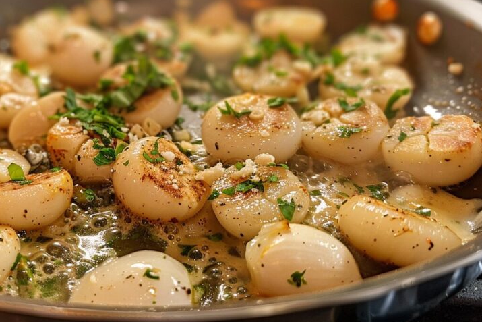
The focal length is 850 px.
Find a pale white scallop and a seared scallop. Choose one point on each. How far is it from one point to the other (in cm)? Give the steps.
Pale white scallop: at (137, 282), depth ≈ 28.7 cm
Seared scallop: at (393, 233), depth ≈ 29.5 cm
Difference across the image ≈ 9.1 cm
Depth difference = 29.5 - 28.7 = 0.8 cm
Distance = √(difference across the image² + depth difference²) = √(9.1² + 0.8²) = 9.1 cm
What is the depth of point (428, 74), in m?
0.421
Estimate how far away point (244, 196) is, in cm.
31.9
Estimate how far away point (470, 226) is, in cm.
31.8
